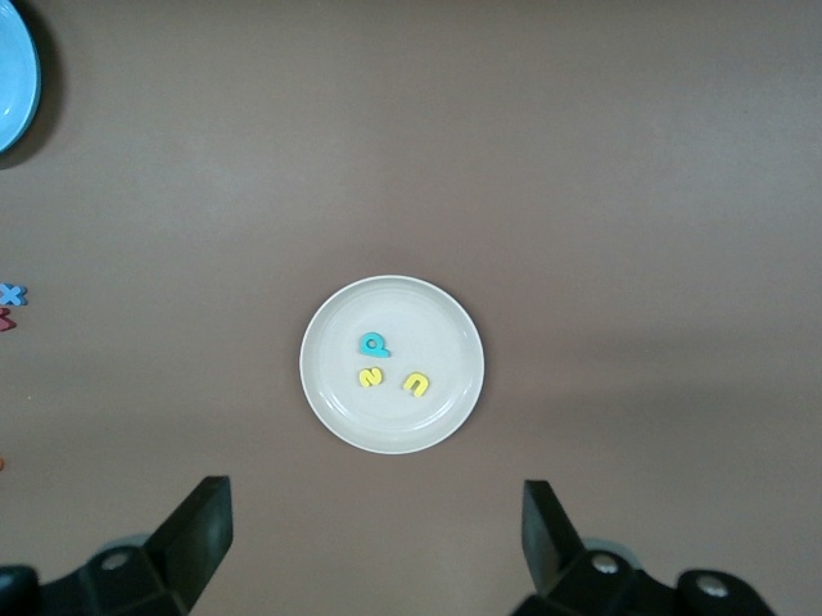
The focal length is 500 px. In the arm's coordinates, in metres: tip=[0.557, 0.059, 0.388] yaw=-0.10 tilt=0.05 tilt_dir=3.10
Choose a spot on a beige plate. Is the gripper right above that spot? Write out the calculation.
Beige plate: at (411, 424)
Spot straight below the gripper: (419, 322)
Gap right in the picture ≈ -0.011 m
Gap up in the picture ≈ -0.116 m
Picture right, in the arm's axes = (cos(yaw), sin(yaw)) = (cos(-0.10), sin(-0.10)) = (0.995, -0.100)
Picture up, in the arm's axes = (-sin(yaw), cos(yaw)) = (0.100, 0.995)
Move = gap right × picture right + gap up × picture up = -0.011 × (0.995, -0.100) + (-0.116) × (0.100, 0.995) = (-0.023, -0.114) m
New position = tip + move = (0.557, 0.059) + (-0.023, -0.114) = (0.534, -0.055) m
Length of the move = √((-0.023)² + (-0.114)²) = 0.116 m
Lined up (within 0.02 m)? 0.116 ≥ 0.02, so no
